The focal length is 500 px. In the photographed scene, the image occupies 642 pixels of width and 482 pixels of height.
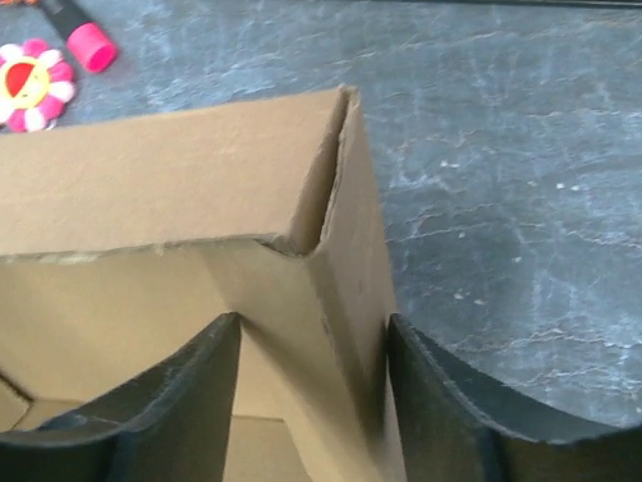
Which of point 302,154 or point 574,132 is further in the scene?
point 574,132

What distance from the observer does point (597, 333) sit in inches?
9.12

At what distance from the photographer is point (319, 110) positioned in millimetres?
127

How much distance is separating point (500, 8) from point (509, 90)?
0.056 meters

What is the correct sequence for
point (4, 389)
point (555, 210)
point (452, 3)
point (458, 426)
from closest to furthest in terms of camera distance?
1. point (458, 426)
2. point (555, 210)
3. point (4, 389)
4. point (452, 3)

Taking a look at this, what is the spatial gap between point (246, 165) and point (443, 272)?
164mm

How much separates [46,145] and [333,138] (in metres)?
0.097

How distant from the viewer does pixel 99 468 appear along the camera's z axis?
53mm

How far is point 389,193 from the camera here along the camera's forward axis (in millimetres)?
283

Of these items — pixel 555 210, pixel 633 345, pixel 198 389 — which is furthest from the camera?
pixel 555 210

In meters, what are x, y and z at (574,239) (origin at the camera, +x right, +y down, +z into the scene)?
(0.126, -0.001, 0.247)

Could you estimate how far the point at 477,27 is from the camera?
0.298 meters

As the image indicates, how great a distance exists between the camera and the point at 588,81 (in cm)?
26.8

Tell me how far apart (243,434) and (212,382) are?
16.1 centimetres

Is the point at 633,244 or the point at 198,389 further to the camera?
the point at 633,244

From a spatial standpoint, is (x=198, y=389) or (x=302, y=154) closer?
(x=198, y=389)

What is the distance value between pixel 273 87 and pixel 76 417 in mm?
283

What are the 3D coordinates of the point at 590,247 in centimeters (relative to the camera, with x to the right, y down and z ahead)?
(13.2, 0.3, 24.4)

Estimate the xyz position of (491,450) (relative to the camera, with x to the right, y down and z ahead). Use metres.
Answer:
(0.021, 0.026, 0.060)

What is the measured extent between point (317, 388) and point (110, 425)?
8.0 centimetres

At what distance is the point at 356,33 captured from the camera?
322 millimetres

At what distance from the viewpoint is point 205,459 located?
0.101 meters

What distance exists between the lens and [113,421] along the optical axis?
74mm
